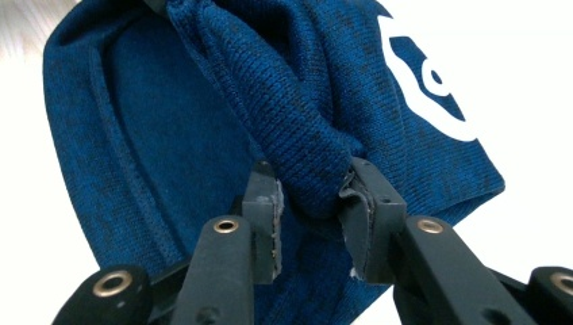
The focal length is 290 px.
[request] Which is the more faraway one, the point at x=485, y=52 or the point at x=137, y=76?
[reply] point at x=485, y=52
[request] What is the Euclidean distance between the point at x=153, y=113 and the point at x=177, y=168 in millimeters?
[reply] 34
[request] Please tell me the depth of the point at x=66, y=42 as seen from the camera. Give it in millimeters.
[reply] 160
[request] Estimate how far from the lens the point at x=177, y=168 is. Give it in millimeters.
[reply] 144
